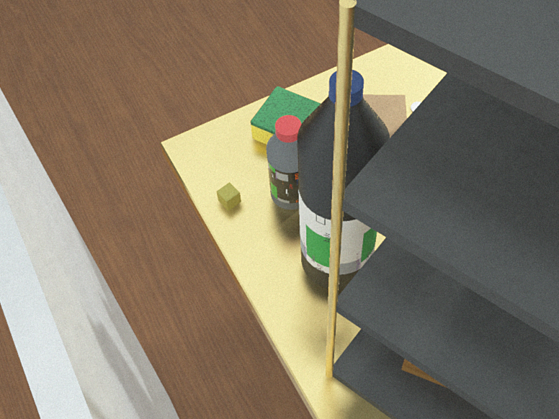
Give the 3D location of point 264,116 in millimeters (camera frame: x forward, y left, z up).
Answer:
(940, 21, 124)

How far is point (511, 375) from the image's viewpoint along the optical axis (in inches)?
23.01

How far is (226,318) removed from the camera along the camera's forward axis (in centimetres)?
181.5

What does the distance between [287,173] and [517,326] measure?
1.093 ft

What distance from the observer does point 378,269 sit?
0.643 metres

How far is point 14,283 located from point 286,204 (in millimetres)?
569

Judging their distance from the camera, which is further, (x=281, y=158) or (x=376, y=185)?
(x=281, y=158)

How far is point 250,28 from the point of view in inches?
94.30

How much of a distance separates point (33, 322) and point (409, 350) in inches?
14.09

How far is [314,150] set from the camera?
642 millimetres

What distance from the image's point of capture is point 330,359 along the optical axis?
732 mm

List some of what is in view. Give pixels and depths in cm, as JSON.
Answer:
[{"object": "bottle", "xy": [284, 163], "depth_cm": 82.1}, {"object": "cube", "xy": [228, 196], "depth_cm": 89.0}]

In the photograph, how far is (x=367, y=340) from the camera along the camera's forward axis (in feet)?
2.579

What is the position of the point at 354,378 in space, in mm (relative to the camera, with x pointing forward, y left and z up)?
(763, -82, -184)

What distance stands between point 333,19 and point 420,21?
2146 mm

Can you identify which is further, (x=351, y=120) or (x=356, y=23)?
(x=351, y=120)

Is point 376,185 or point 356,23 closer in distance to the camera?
point 356,23

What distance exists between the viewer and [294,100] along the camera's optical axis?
0.954 meters
